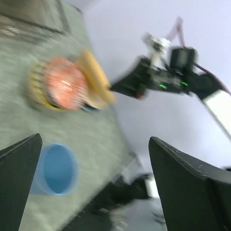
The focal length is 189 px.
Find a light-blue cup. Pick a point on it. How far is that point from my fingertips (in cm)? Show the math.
Where the fingertips would meet: pixel (93, 139), depth ≈ 14.9 cm
Light-blue cup: pixel (58, 169), depth ≈ 36.9 cm
Ahead = object depth - fingertip depth = 36.9 - 14.9 = 22.0 cm
Right of the fingertips ≈ -7.9 cm
Down from the fingertips ≈ 8.5 cm
Total distance = √(ahead² + right² + down²) = √(22.0² + (-7.9)² + 8.5²) = 24.9 cm
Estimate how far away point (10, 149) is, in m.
0.11
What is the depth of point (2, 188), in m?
0.09
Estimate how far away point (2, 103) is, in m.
0.41
